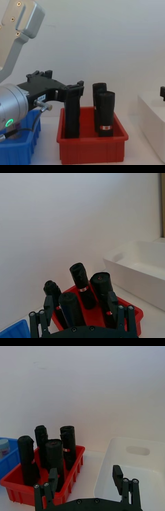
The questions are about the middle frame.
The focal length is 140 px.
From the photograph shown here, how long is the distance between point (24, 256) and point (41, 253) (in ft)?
0.20

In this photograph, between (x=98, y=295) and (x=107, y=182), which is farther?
(x=107, y=182)

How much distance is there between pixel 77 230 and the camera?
558 millimetres

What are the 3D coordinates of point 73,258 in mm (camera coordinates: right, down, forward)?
(-39, 11, 572)

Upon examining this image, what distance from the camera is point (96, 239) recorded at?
619 mm

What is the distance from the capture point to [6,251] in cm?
43.1

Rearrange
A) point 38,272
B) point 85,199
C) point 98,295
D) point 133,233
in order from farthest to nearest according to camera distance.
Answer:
1. point 133,233
2. point 85,199
3. point 38,272
4. point 98,295

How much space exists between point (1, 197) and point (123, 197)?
0.53 metres

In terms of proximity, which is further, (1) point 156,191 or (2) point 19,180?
(1) point 156,191

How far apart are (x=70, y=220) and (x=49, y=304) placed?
0.41 metres

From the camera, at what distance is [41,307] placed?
1.762 feet

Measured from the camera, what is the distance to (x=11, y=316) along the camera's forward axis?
0.48 meters

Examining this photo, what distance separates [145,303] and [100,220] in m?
0.37

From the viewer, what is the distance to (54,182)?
472 mm

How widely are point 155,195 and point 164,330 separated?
711 millimetres

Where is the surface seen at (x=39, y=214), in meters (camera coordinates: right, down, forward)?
(-0.152, -0.144, 0.465)

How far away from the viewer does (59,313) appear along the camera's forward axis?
37.8cm

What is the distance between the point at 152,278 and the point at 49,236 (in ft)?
1.18

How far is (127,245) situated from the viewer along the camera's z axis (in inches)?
23.91

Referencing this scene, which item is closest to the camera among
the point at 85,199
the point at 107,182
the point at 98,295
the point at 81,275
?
the point at 98,295

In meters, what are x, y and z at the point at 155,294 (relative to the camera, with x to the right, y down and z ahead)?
(0.197, 0.105, 0.376)

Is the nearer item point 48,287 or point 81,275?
point 48,287

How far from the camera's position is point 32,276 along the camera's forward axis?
49.5 centimetres
